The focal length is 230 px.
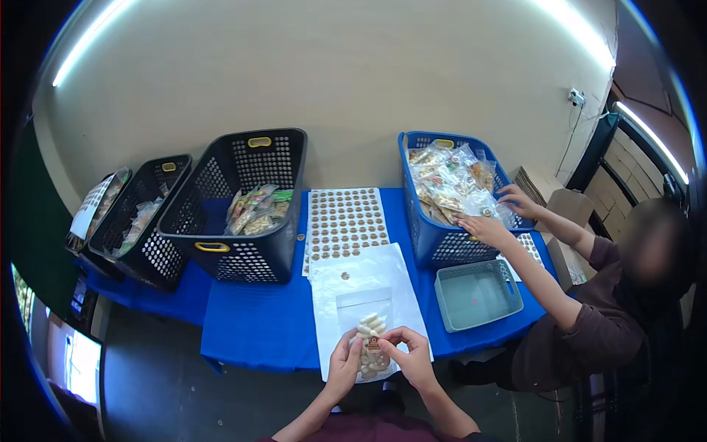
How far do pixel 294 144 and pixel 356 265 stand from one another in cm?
55.2

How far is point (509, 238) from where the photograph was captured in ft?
1.531

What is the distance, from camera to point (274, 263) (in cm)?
62.3

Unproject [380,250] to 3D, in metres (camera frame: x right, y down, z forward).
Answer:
(0.090, 0.103, 0.886)

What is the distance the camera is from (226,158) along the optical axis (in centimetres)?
84.9

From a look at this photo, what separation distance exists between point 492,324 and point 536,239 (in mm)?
698

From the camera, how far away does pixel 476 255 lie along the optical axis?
712mm

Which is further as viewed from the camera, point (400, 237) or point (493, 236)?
point (400, 237)

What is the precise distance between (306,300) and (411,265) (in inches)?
16.04

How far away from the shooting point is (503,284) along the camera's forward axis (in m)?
0.765

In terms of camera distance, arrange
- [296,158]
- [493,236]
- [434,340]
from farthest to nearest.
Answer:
[296,158] → [434,340] → [493,236]

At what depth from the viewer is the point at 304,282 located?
77.4 centimetres

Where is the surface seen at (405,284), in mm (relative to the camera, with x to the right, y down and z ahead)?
(172, 217, 785)

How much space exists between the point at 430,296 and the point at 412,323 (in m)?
0.126

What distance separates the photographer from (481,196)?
0.816 metres

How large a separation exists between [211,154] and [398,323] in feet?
3.196

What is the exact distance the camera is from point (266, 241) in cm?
51.6

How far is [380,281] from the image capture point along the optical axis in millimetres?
803

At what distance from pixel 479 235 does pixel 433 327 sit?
1.163 ft

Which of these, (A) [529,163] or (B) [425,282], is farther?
(A) [529,163]

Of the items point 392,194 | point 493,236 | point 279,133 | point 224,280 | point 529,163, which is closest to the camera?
point 493,236

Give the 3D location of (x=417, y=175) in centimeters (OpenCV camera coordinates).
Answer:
(23.0, -18.7, 83.7)

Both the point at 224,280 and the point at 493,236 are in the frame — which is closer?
the point at 493,236
